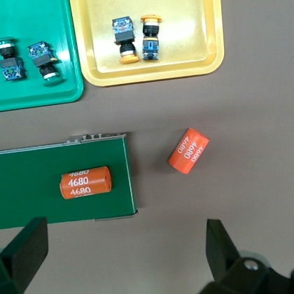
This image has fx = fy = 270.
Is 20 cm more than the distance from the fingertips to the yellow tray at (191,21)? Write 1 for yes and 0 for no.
0
